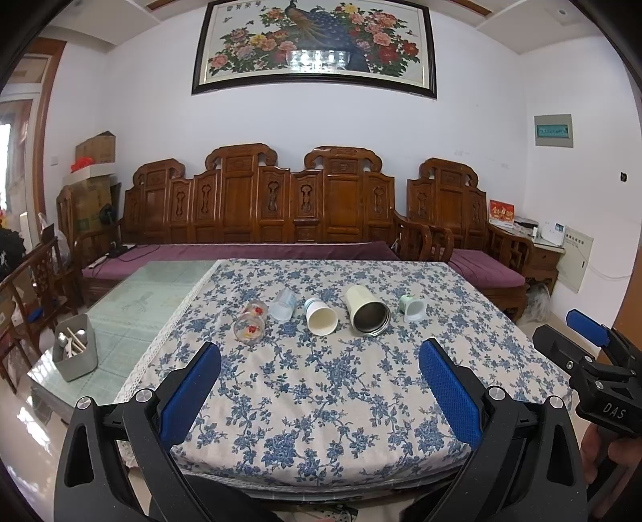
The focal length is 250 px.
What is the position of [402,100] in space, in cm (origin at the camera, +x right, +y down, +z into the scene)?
(58.5, -123.5, 138.5)

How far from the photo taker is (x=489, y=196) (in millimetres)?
1591

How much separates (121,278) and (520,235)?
97.75 inches

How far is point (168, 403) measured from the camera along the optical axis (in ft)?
0.21

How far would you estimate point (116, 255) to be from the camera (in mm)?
1315

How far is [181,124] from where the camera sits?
55.26 inches

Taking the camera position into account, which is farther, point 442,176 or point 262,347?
point 442,176

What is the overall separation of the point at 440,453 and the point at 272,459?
0.834 ft

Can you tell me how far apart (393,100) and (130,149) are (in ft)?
7.02

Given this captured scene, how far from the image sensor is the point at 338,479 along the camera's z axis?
0.864 feet

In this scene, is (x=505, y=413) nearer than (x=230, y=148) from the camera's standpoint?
Yes

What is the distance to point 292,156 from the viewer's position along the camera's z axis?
1548 mm

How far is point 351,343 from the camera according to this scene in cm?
53.3

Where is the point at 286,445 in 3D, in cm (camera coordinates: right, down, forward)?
(-5.0, 25.5, 29.7)

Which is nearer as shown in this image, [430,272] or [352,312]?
[352,312]

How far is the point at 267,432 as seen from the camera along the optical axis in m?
0.32

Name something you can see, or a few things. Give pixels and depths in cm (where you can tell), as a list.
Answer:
- flower-printed glass (251, 326)
- white paper cup (320, 316): 54.8 cm
- steel-lined cream tumbler (367, 311): 54.9 cm
- desk (321, 394): 39.7 cm
- small green mug (413, 307): 60.8 cm

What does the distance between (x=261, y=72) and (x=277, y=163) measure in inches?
28.89
